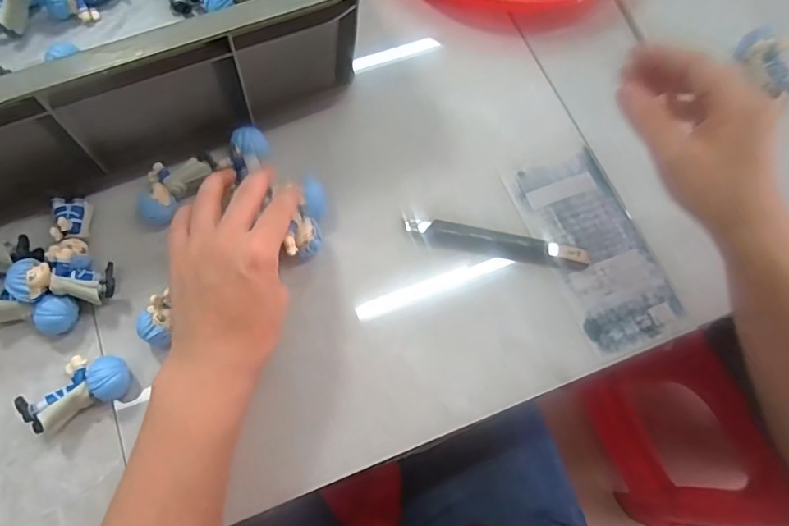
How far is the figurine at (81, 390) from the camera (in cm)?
33.1
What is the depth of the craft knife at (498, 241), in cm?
38.8
